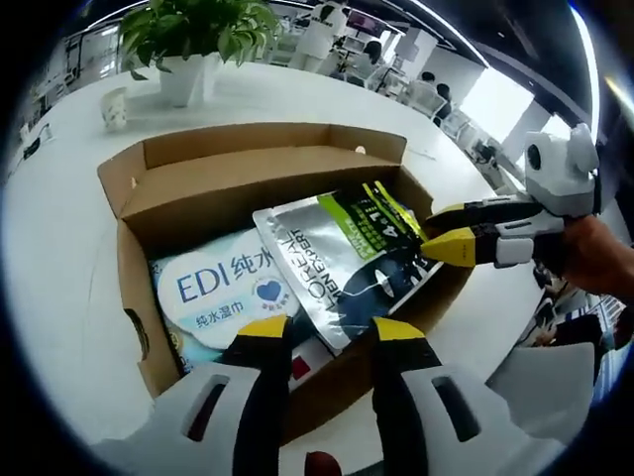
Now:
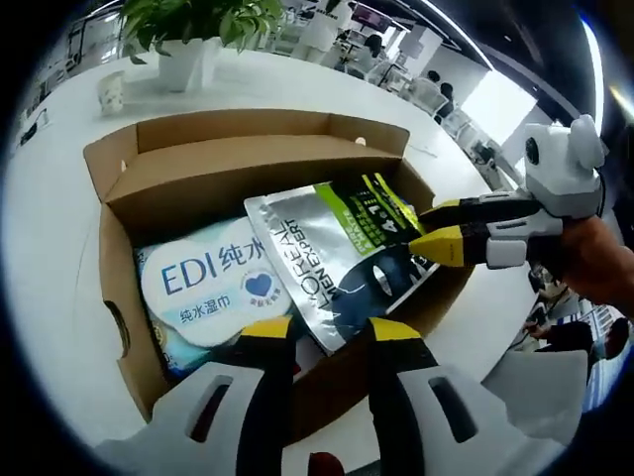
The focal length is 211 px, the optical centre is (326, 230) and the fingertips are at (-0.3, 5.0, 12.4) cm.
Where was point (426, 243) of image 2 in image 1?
[438, 244]
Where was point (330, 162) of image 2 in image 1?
[331, 173]
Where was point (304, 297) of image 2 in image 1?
[312, 301]
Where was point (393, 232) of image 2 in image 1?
[394, 237]
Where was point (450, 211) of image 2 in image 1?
[454, 215]
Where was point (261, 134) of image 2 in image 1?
[264, 147]
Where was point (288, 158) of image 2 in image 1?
[292, 170]
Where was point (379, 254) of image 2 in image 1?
[381, 258]
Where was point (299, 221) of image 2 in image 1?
[304, 231]
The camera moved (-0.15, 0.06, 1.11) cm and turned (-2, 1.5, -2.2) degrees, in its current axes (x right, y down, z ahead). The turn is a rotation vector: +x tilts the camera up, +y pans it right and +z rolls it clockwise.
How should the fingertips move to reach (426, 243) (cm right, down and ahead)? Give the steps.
Match in image 1: (438, 244)
Lens distortion: small
Corrected for the turn = (438, 244) rotated by (2, -1.5, 2.2) degrees = (430, 241)
Parallax in x = 430 − 426 = 4 px, too small to triangulate
Depth ≈ 15.0 cm
Right of the camera ≈ 7.8 cm
Down from the camera ≈ 1.0 cm
Offset = (right, down, depth) − fingertips = (7.8, 1.0, 15.0) − (-0.3, 5.0, 12.4) = (8.1, -4.0, 2.6) cm
Is that point where the fingertips would close? no
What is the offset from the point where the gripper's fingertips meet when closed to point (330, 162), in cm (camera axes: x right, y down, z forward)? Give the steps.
Match in image 1: (331, 173)
Lens distortion: small
Corrected for the turn = (331, 173) rotated by (2, -1.5, 2.2) degrees = (328, 165)
Parallax in y = 165 − 162 = 3 px, too small to triangulate
Depth ≈ 17.5 cm
Right of the camera ≈ 0.4 cm
Down from the camera ≈ -5.9 cm
Offset = (right, down, depth) − fingertips = (0.4, -5.9, 17.5) − (-0.3, 5.0, 12.4) = (0.7, -10.9, 5.1) cm
Is that point where the fingertips would close? no
